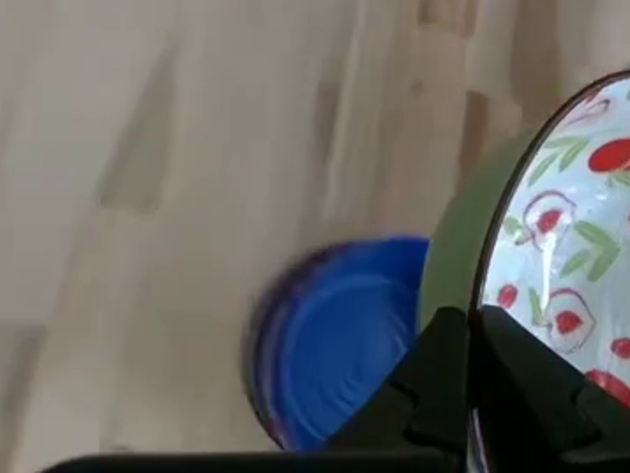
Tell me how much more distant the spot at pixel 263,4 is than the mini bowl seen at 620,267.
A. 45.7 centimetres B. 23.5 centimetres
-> B. 23.5 centimetres
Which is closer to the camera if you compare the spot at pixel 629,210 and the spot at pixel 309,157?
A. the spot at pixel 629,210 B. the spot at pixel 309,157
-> A. the spot at pixel 629,210
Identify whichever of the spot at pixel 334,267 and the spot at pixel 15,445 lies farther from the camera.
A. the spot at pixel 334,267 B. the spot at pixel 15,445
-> B. the spot at pixel 15,445
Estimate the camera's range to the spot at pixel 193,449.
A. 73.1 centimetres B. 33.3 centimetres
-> B. 33.3 centimetres
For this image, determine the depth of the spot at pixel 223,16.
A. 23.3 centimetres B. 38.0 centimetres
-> B. 38.0 centimetres
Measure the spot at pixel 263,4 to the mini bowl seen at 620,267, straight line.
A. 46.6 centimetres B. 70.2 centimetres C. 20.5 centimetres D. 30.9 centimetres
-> D. 30.9 centimetres
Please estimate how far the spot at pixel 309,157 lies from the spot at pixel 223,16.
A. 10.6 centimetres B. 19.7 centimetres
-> A. 10.6 centimetres
